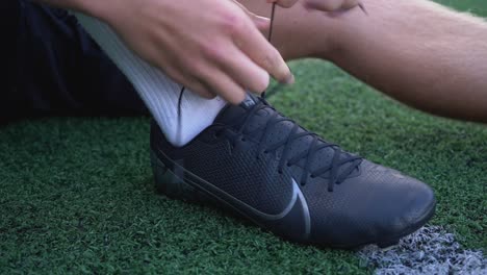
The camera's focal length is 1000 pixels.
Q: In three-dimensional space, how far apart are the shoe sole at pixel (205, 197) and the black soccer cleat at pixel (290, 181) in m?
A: Approximately 0.093 metres.
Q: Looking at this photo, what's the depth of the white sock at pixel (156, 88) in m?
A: Approximately 0.936 metres.
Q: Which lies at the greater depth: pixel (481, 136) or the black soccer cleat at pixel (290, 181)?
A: Pixel (481, 136).
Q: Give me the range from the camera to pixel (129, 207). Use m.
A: Approximately 0.982 metres.
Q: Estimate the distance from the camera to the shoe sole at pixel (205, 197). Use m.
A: Approximately 0.968 metres.
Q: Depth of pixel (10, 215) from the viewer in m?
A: Approximately 0.966 metres.
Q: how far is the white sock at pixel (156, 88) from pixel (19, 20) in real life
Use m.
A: Approximately 0.307 metres.
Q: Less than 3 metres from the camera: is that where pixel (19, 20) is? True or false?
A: True.
